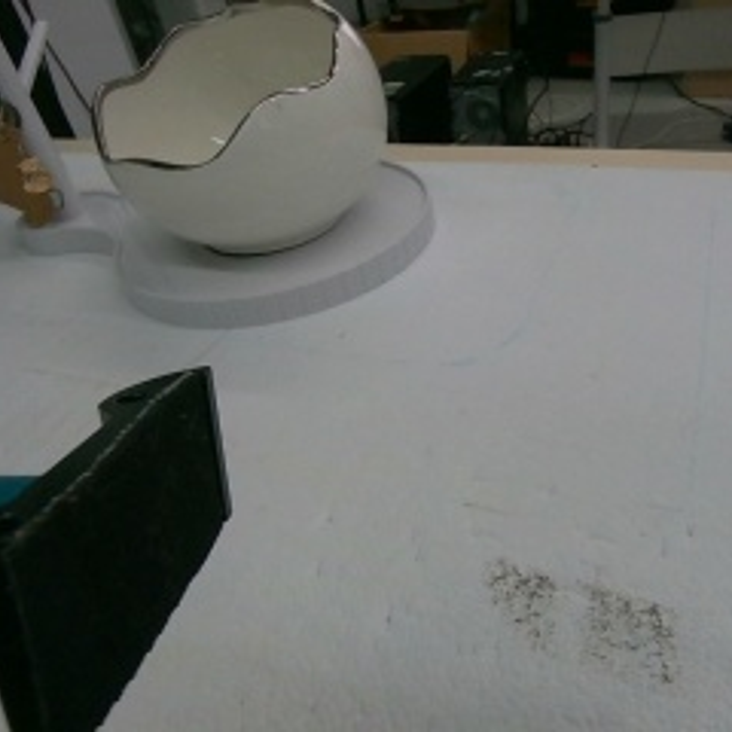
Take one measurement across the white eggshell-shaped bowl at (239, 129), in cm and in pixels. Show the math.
Real span: about 12.5 cm
Edge pixels: (143, 215), (360, 42)
Span in pixels = sqrt((360 - 143)^2 + (215 - 42)^2) = 278 px
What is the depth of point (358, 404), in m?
0.25
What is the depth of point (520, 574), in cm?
18.5
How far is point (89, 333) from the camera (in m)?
0.31
